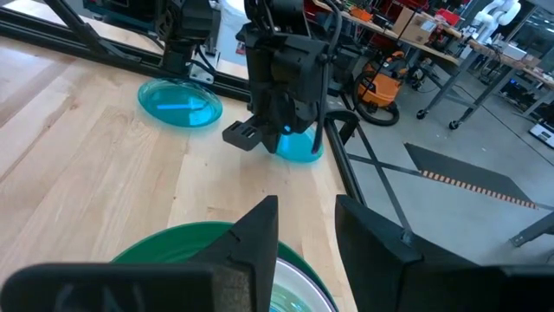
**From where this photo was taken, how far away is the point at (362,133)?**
Roughly 2.63 metres.

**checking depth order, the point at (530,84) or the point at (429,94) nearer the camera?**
The point at (429,94).

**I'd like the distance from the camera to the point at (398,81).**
Roughly 2.94 metres.

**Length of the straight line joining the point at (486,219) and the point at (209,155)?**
Roughly 2.63 metres.

